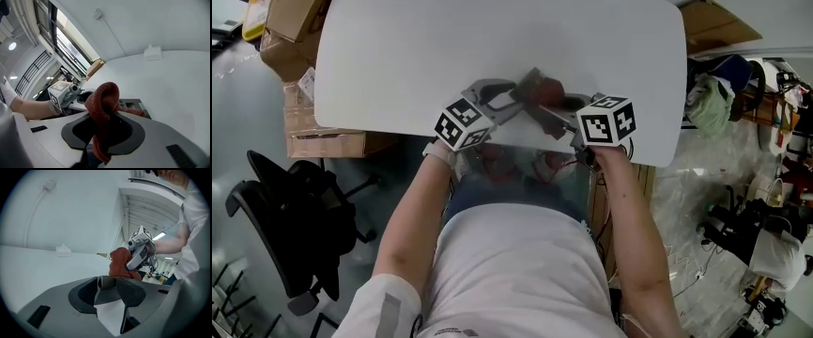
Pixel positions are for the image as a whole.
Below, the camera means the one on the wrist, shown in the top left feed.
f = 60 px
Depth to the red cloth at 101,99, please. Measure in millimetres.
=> Approximately 82 mm
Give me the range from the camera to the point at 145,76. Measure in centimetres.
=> Approximately 26.6 cm
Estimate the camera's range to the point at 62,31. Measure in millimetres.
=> Approximately 1021 mm
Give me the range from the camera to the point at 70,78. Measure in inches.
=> Approximately 115.8 in
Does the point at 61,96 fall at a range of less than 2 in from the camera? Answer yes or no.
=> No
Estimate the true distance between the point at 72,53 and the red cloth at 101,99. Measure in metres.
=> Approximately 2.312 m
